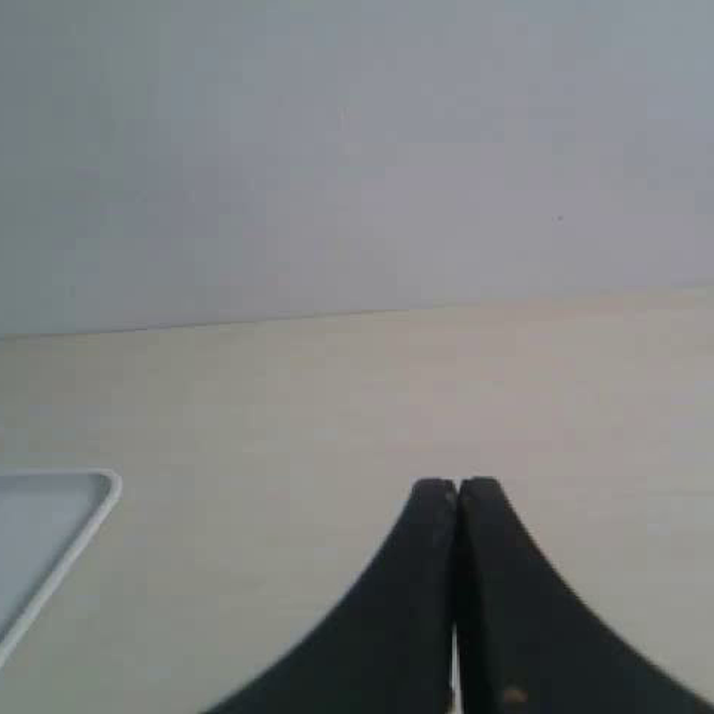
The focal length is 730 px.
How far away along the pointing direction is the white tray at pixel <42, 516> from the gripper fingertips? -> Approximately 11.3 in.
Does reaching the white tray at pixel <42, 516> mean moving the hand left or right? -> Left.
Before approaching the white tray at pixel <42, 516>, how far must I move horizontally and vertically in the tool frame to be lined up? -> Left: 9.8 in / down: 7.7 in.
